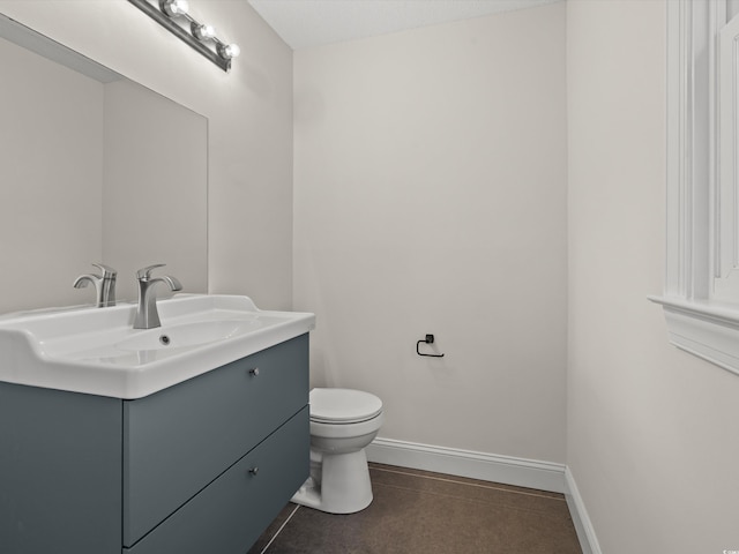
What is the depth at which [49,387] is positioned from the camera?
0.87m

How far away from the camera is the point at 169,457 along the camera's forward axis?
0.94m

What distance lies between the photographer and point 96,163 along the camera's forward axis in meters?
1.36

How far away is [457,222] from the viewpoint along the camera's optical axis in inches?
86.1

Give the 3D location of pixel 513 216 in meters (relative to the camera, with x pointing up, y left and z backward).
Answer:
(0.32, -0.75, -2.10)

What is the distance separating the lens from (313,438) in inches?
71.2

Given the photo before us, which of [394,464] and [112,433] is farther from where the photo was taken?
[394,464]

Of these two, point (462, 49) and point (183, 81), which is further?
point (462, 49)

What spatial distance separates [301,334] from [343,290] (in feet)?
2.77

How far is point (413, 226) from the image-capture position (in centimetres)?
226

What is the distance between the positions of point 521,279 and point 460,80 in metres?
1.12

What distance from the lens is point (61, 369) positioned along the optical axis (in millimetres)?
854

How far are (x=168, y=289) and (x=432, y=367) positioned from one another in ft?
4.58

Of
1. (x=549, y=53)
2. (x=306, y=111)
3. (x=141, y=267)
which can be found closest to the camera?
(x=141, y=267)

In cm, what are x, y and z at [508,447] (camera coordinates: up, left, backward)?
(-90, -74, -214)

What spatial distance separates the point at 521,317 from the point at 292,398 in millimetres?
1257

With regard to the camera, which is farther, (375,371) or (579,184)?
(375,371)

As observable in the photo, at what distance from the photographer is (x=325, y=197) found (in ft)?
7.97

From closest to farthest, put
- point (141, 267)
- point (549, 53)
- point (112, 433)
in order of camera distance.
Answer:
1. point (112, 433)
2. point (141, 267)
3. point (549, 53)

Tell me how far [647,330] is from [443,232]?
127 centimetres

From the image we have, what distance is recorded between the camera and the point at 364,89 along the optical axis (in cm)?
233

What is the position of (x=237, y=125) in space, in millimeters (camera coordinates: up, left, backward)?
(754, 656, -2004)

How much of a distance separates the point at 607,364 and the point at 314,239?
1.66 metres
